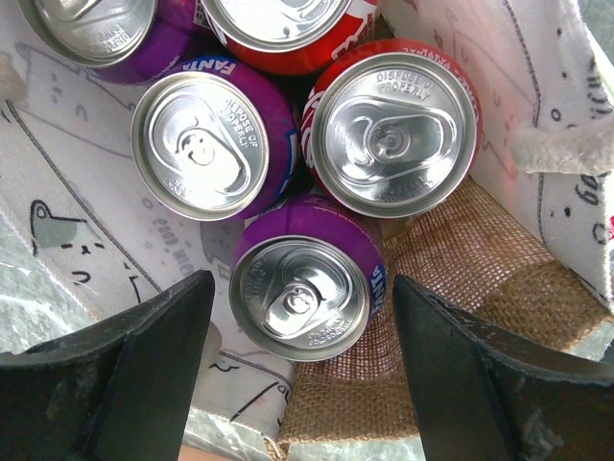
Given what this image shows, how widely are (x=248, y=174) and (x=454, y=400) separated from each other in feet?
0.316

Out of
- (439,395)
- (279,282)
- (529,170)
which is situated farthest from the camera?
(279,282)

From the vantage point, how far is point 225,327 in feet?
0.515

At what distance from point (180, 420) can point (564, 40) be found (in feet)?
0.486

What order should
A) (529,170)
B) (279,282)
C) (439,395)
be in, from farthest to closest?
(279,282), (529,170), (439,395)

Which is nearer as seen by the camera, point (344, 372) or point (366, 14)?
point (366, 14)

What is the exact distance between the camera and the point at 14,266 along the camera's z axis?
0.321 meters

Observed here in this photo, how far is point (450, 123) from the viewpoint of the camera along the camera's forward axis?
0.120m

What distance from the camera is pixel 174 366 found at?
10.6 centimetres

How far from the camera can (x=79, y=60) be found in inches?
5.30

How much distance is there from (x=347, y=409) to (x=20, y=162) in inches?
5.42

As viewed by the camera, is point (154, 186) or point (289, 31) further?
point (154, 186)

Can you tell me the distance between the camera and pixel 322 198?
0.149 m

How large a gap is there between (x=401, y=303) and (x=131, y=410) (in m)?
0.083

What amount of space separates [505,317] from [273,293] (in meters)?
0.078

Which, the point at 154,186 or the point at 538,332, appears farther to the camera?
the point at 154,186

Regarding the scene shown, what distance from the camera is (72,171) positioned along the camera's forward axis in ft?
0.440

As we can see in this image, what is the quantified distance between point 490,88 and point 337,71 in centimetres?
5.6

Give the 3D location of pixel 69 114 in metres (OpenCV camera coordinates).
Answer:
(-0.088, -0.044, 0.138)

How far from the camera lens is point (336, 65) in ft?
0.412

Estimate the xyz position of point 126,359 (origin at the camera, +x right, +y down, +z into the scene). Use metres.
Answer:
(-0.038, 0.027, 0.080)

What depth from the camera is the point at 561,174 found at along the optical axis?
0.351ft

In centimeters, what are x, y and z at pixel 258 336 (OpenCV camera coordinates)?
(-1.9, 4.1, 14.8)
